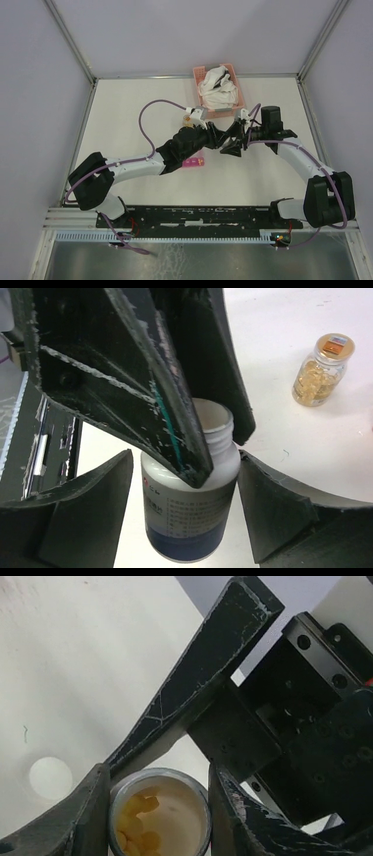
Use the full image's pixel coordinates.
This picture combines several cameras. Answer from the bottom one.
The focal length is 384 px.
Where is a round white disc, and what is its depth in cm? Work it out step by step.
Position in the image: (49, 779)
Endpoints: (36, 791), (67, 766)
Span in the image = sqrt((67 - 36)^2 + (791 - 766)^2) = 40 px
Real span: about 3.6 cm
Distance from the camera = focal length * real span / span in the image = 384 * 3.6 / 40 = 34.6 cm
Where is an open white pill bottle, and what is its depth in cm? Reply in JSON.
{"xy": [158, 827], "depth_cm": 13.2}
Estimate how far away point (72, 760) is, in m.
0.362
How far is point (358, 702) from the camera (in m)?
0.131
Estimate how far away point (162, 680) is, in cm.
48.5
